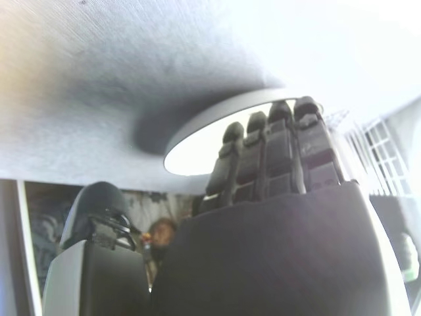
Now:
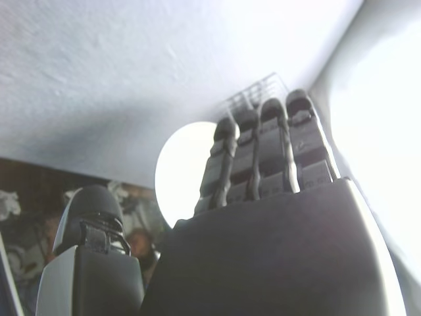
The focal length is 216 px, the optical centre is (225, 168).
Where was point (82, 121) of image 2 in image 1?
[130, 148]
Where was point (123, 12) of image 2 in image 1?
[223, 25]
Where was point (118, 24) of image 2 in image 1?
[210, 41]
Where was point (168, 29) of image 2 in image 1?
[276, 51]
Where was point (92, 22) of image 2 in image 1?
[172, 37]
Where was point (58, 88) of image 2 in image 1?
[106, 118]
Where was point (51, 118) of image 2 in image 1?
[93, 147]
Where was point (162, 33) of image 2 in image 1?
[264, 56]
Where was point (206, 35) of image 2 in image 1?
[321, 59]
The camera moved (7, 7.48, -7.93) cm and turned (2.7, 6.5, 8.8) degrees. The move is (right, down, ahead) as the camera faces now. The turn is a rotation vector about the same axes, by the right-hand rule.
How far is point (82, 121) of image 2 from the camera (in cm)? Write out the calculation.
Same point in image 1: (130, 148)
Lens distortion: small
Without the rotation = (130, 148) rotated by (-2.7, -6.5, -8.8) degrees = (98, 175)
Shift in y = 175 - 121 = 54 px
Pixels from centre = 175 - 168 = 7 px
Depth = (focal length * move down - pixels from centre * move ahead) / shift = (216 * 7.48 - 7 * (-7.93)) / 54 = (1615.68 - (-55.51)) / 54 = 1671.19 / 54 = 30.9 cm
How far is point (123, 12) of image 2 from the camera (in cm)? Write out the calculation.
Same point in image 1: (223, 25)
Lens distortion: small
Without the rotation = (223, 25) rotated by (-2.7, -6.5, -8.8) degrees = (178, 41)
Shift in x = 178 - 123 = 55 px
Pixels from centre = 178 - 225 = -47 px
Depth = (focal length * move right - pixels from centre * move ahead) / shift = (216 * 7 - (-47) * (-7.93)) / 55 = (1512 - 372.71) / 55 = 1139.29 / 55 = 20.7 cm
